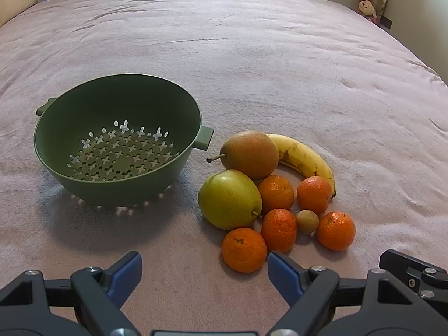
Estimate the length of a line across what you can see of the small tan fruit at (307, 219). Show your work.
True span ≈ 2.7 cm
Edge pixels: (305, 209), (310, 233)
Span in the image = sqrt((310 - 305)^2 + (233 - 209)^2) = 25 px
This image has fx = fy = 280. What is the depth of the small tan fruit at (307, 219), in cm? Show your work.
Depth = focal length * true span / span in the image = 280 * 2.7 / 25 = 30.2 cm
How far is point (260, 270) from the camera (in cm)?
27.5
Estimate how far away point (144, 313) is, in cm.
24.3
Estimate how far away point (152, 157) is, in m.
0.368
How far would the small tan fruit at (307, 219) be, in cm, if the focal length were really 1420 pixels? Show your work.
Depth = focal length * true span / span in the image = 1420 * 2.7 / 25 = 153.4 cm
